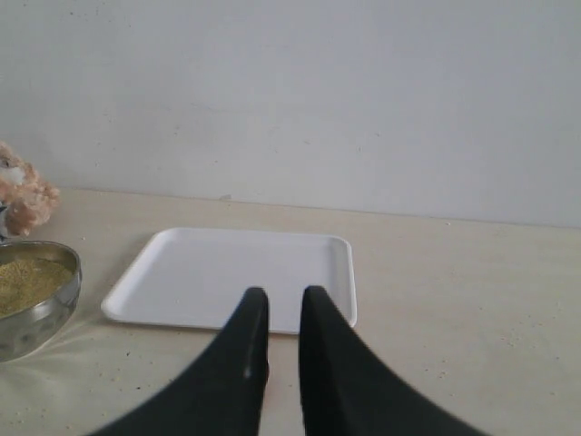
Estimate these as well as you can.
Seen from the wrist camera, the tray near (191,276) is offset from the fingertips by 11.0 centimeters to the left.
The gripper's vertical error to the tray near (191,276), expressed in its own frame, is 19.5 centimeters down.
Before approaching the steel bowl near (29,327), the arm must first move 21.0 centimeters to the left and 15.6 centimeters down.
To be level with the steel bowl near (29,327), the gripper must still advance 21.2 centimeters.
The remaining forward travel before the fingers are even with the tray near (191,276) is 36.0 centimeters.
